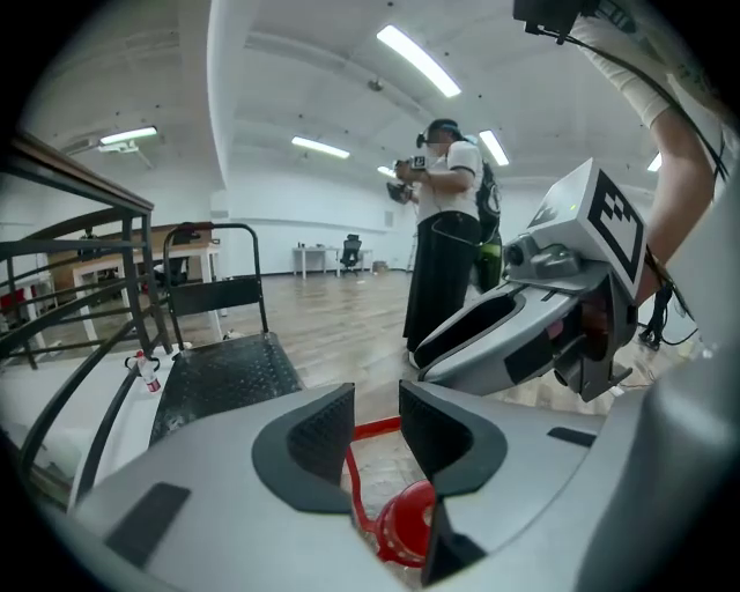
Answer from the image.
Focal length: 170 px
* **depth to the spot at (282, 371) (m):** 0.7
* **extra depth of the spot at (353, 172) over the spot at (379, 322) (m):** 3.0
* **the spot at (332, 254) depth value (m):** 5.2
